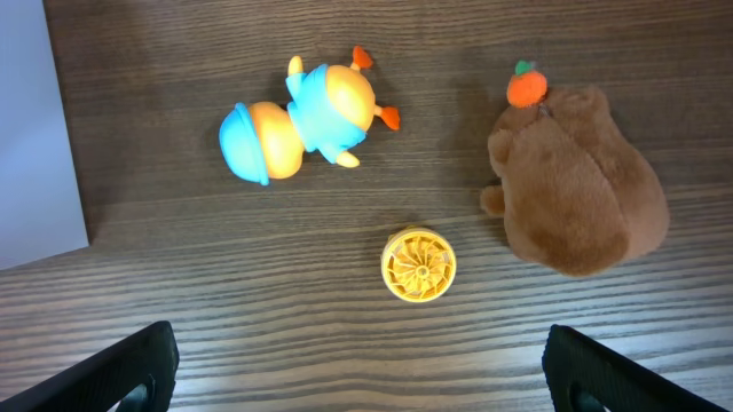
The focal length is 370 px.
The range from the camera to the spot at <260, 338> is 28 centimetres.
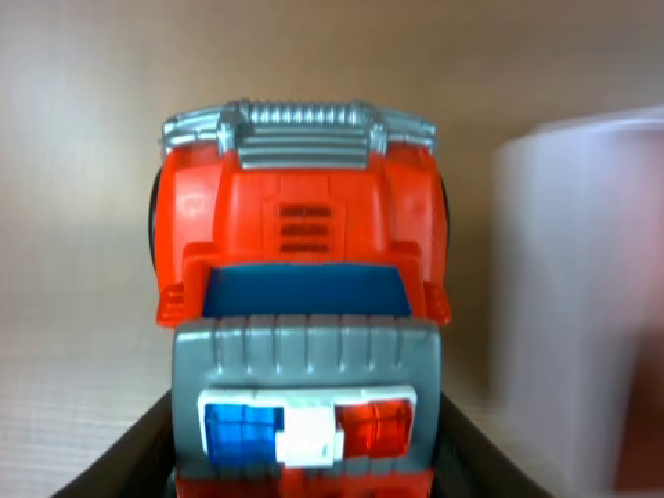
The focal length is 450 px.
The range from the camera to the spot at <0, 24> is 22 centimetres.
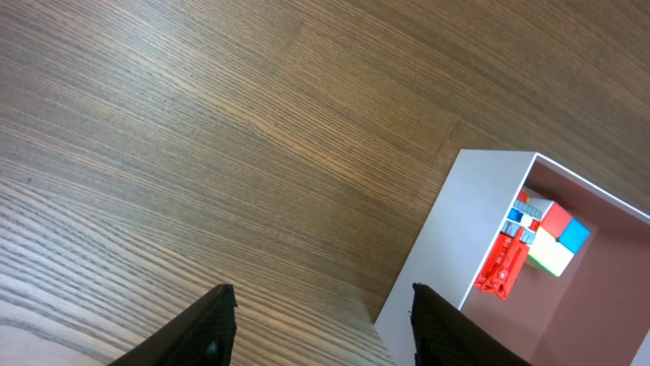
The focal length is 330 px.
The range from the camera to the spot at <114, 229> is 27 centimetres.
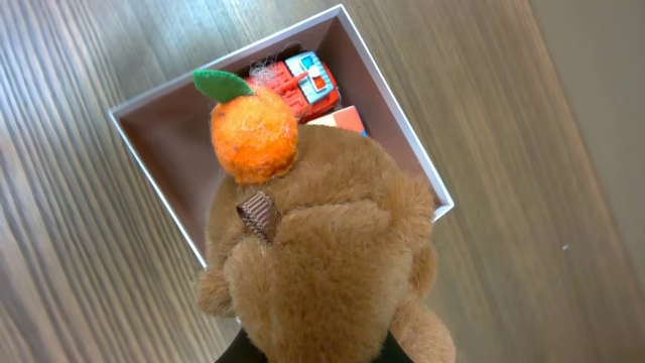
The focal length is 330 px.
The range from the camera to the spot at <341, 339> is 7 centimetres.
